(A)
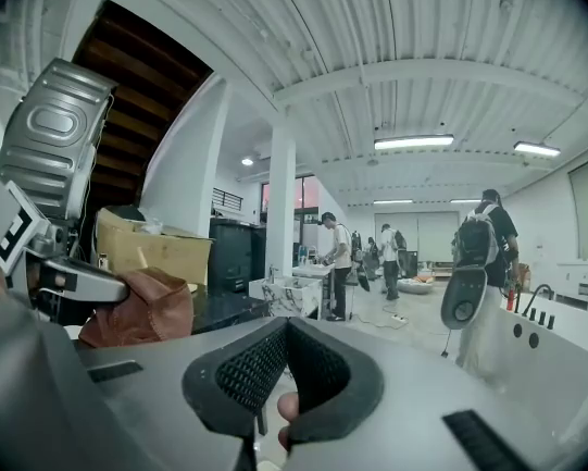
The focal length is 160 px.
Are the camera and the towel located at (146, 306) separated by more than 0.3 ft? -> yep
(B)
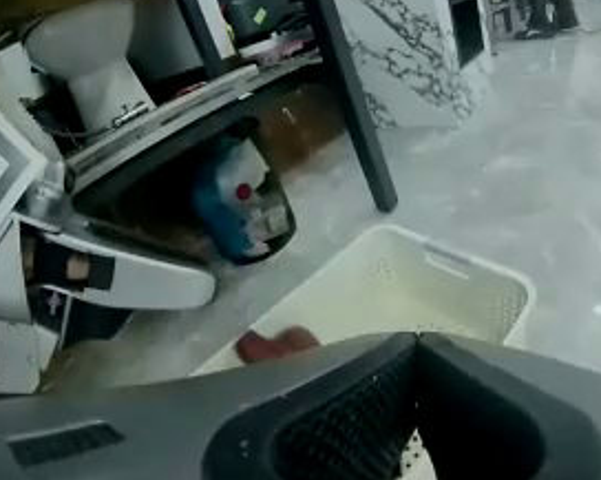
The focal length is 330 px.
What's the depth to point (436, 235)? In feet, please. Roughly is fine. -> 2 ft
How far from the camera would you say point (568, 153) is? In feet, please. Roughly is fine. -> 2 ft
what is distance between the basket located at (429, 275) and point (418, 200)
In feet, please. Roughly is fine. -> 1 ft
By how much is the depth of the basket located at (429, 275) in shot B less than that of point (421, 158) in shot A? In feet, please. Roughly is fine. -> 7 ft
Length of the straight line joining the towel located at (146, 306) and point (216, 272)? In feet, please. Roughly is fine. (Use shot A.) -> 4 ft
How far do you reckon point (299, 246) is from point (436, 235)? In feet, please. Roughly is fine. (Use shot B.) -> 1 ft
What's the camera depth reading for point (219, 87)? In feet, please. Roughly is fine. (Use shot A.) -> 4 ft
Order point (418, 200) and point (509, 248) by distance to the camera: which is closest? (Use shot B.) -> point (509, 248)
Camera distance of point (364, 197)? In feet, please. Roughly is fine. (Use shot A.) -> 16 ft
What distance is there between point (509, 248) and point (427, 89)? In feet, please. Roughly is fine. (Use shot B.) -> 2 ft
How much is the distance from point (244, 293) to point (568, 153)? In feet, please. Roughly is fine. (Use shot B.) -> 3 ft
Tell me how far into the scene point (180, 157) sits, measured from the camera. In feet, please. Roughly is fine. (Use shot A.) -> 4 ft
